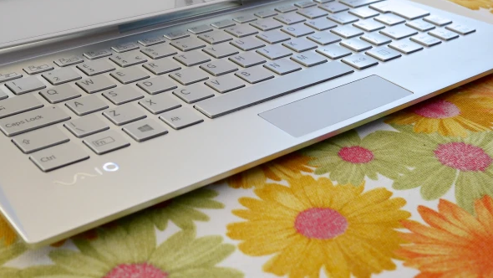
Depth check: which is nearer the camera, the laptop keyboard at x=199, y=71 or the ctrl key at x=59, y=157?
That's the ctrl key.
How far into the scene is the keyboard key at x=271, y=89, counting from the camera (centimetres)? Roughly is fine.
The camera is 45 centimetres from the keyboard key at x=271, y=89.
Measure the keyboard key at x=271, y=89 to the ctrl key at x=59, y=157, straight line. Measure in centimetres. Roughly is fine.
Around 11 centimetres.
